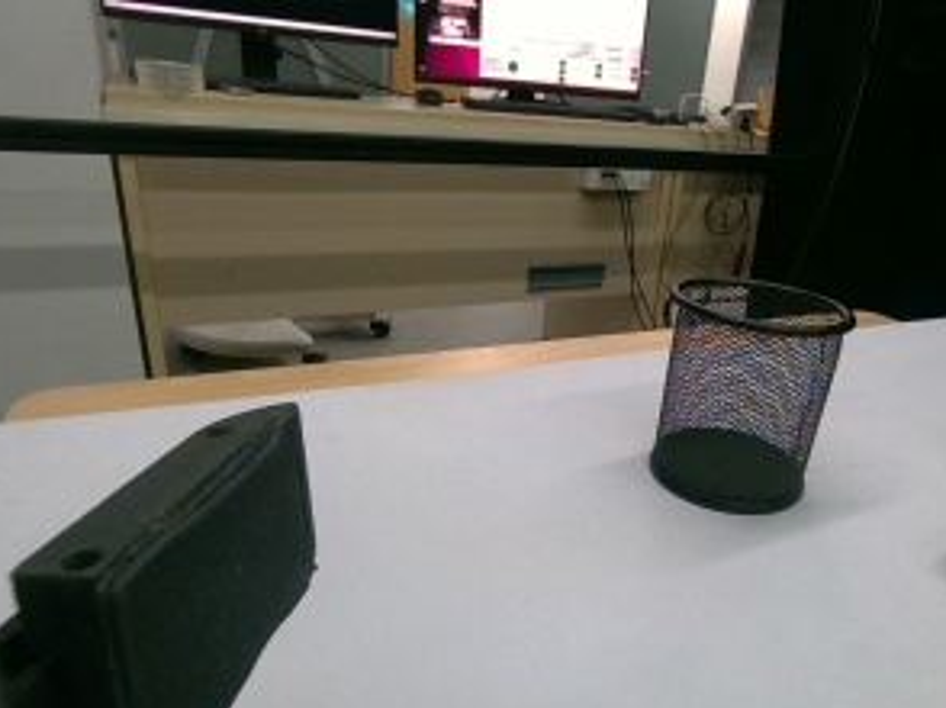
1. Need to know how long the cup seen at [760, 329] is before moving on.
Roughly 12.6 cm.
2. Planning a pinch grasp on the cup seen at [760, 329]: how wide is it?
Roughly 7.7 cm.
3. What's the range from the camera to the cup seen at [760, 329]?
Roughly 30.7 cm.
